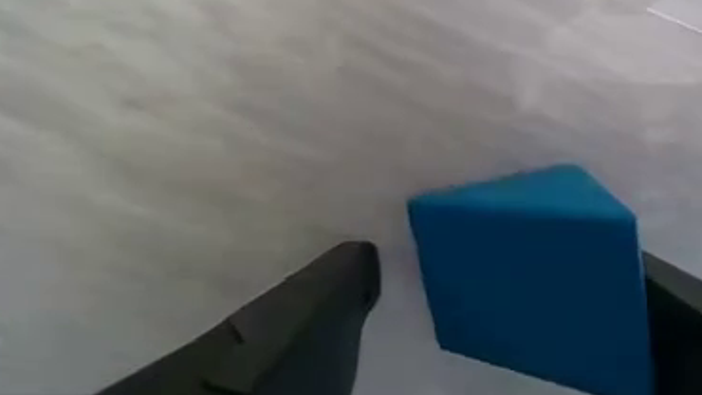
Prompt: Say whether the blue block at pixel (530, 285) is located less than 5.1 cm from the camera that shot this. Return a boolean.
Response: false

Prompt: Say whether the spot at (376, 154) is located less than 4.3 cm from the camera that shot this. Return a boolean.
Response: false

Prompt: Say whether the spot at (467, 52) is located less than 20 cm from the camera that shot this. Return a boolean.
Response: true

Prompt: Say whether the spot at (461, 244) is located less than 5 cm from the camera that shot this. Return a boolean.
Response: false

Prompt: Say whether the spot at (0, 223) is located less than 16 cm from the camera that shot this. Return a boolean.
Response: true

Prompt: Say whether the spot at (334, 130) is located less than 17 cm from the camera that shot this. Return a boolean.
Response: true

